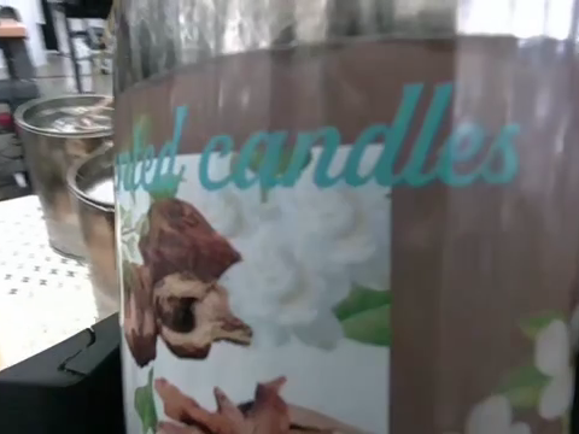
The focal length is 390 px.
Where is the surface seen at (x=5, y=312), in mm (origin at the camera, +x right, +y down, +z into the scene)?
(-163, 55, 218)

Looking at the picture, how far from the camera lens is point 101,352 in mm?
64

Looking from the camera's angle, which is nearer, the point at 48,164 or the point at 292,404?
the point at 292,404

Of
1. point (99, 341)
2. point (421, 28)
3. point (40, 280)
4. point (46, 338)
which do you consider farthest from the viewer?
point (40, 280)

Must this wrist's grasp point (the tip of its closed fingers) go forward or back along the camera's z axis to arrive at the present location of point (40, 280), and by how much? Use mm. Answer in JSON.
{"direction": "forward", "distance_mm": 134}

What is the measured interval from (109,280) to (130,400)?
0.124 metres

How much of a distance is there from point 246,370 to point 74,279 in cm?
24.0

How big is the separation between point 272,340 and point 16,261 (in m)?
0.277

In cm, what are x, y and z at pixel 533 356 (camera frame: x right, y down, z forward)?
(3.1, 1.8, 5.0)

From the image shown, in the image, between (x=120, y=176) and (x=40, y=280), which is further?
(x=40, y=280)

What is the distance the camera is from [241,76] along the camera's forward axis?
0.157 feet

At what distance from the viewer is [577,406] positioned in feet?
0.181

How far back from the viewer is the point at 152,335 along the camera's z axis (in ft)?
0.185

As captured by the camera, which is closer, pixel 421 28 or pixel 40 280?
pixel 421 28

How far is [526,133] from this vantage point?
0.047 meters

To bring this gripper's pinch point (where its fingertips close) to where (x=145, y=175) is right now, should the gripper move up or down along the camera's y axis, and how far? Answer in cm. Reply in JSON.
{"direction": "up", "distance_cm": 2.6}

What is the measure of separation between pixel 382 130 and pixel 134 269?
41 mm

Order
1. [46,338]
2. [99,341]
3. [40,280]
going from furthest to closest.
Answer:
1. [40,280]
2. [46,338]
3. [99,341]

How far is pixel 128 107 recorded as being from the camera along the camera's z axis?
0.194 feet

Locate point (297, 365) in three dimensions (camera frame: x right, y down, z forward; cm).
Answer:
(0.1, 1.9, 4.9)

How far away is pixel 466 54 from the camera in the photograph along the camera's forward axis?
4.5cm

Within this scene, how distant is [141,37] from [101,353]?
50 millimetres

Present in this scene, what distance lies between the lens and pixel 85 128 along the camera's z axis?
0.793 ft

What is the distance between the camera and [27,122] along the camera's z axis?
24.1 cm

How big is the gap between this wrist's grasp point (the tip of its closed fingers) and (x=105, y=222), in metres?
0.101

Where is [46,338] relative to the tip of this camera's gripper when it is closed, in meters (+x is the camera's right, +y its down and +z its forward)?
(-0.139, 0.045, 0.097)

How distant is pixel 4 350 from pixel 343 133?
230 mm
